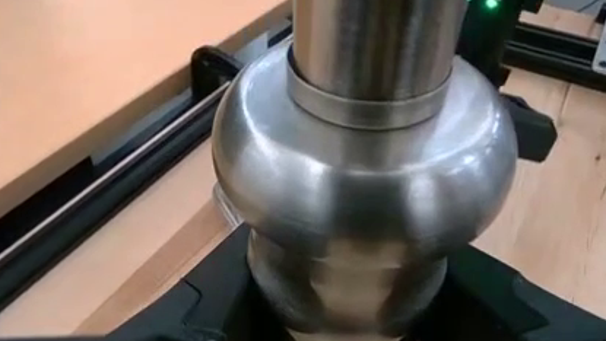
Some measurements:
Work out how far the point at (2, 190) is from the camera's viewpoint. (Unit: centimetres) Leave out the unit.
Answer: 33.4
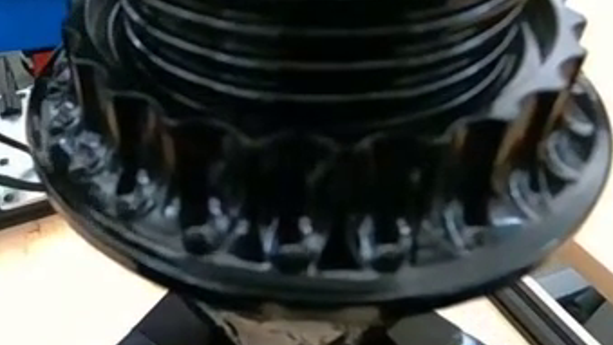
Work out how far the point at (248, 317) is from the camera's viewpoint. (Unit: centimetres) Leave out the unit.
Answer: 5.8
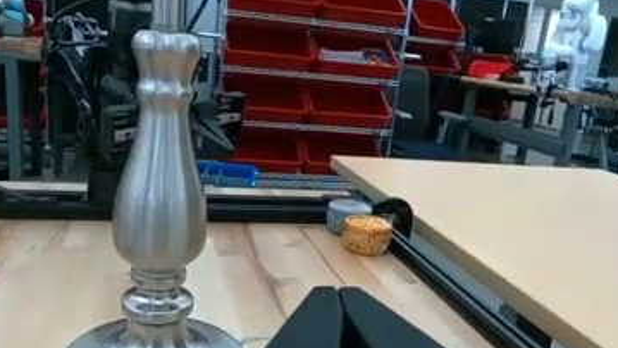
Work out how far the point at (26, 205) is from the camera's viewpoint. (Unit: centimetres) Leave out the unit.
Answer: 70.6
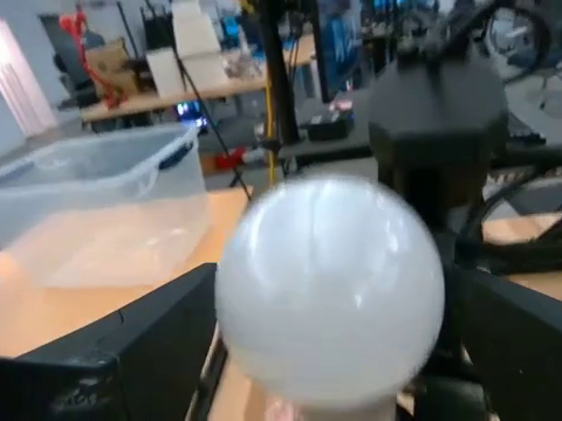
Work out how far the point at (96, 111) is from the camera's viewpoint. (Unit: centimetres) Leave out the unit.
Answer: 245.4
